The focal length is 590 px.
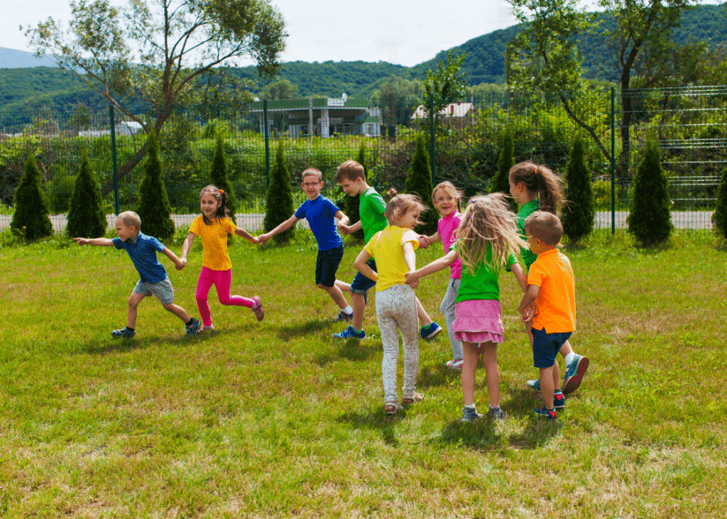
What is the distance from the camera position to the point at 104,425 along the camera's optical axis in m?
4.23

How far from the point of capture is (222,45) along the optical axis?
30406mm

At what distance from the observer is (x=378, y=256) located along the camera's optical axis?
456 centimetres

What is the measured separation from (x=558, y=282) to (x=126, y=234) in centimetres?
449

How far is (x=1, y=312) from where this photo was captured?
7.43m

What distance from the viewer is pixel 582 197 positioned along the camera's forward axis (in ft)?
40.5

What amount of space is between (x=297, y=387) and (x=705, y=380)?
3376 millimetres

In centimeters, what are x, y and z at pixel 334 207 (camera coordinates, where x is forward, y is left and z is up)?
(691, 35, 61)

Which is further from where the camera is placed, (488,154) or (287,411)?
(488,154)

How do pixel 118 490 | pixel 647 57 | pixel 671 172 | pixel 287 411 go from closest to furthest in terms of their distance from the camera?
pixel 118 490 < pixel 287 411 < pixel 671 172 < pixel 647 57

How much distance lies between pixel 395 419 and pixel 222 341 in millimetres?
2675

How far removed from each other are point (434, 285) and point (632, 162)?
8.33m

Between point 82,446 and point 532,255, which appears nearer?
point 82,446

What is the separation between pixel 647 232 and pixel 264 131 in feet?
29.9

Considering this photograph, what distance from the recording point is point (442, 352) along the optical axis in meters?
5.88

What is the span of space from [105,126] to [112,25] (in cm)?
1773

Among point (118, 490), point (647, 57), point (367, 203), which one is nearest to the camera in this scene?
point (118, 490)

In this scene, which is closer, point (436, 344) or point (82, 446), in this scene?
point (82, 446)

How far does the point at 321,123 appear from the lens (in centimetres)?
1596

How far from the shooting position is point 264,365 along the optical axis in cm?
551

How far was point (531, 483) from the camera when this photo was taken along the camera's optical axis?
339 centimetres

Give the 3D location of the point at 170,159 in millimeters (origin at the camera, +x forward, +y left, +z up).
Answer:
(16031, 5249, 2726)

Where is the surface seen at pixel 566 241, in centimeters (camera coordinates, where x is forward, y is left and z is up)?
(1255, -434, 38)
